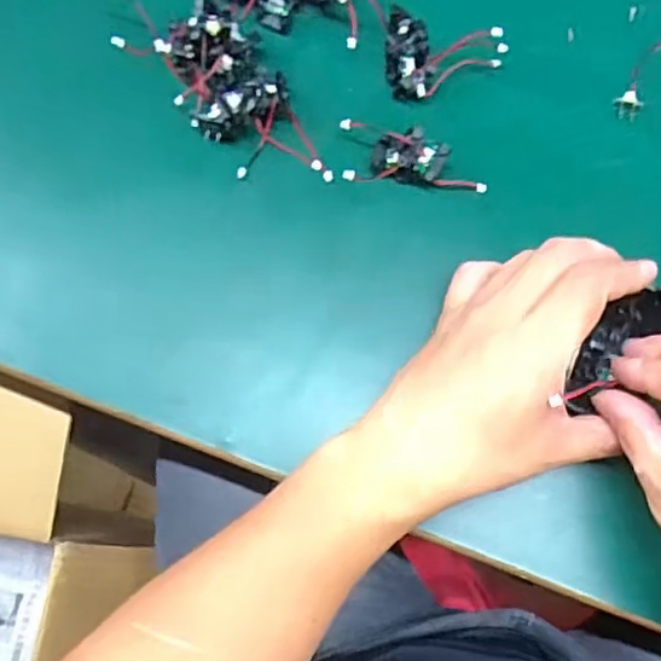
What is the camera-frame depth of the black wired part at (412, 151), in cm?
38.5
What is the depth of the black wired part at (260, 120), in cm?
38.8
